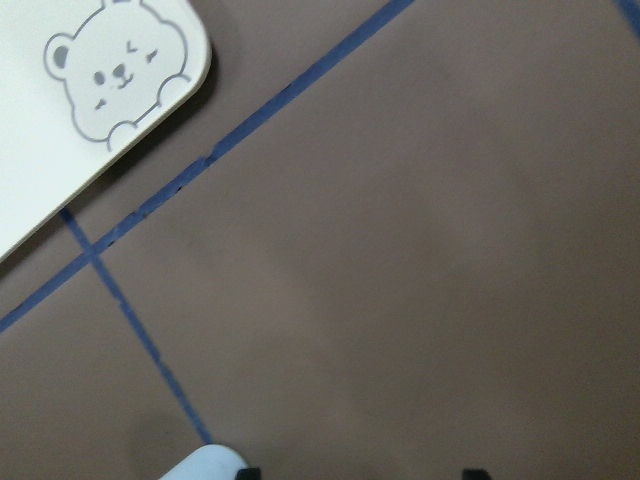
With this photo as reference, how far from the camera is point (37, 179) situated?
371mm

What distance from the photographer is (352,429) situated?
34.0 centimetres

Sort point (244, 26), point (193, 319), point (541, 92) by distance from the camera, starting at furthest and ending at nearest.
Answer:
point (193, 319), point (244, 26), point (541, 92)

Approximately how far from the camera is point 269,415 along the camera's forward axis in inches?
13.96

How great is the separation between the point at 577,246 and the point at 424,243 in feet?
0.305

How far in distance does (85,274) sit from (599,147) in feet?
1.252

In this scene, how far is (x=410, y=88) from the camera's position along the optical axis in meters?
0.297

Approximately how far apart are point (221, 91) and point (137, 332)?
0.201m

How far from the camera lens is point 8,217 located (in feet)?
1.253

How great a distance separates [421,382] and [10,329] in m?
0.352

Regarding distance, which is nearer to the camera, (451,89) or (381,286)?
(451,89)

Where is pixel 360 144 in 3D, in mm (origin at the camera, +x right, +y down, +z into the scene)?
(26, -63, 310)

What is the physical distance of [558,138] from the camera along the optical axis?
0.924 ft

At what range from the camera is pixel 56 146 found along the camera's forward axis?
0.364m

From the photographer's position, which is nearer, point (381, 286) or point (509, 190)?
point (509, 190)

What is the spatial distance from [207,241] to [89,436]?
0.695ft

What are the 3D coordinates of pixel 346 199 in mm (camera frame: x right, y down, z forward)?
(17, -27, 317)

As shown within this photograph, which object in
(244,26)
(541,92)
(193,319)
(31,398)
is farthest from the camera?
(31,398)

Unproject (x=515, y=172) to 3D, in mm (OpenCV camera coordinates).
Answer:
(122, -41, 290)

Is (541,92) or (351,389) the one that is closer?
(541,92)

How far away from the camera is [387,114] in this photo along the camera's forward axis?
0.303m

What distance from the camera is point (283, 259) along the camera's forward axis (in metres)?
0.334

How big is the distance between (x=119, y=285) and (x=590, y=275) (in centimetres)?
34.0
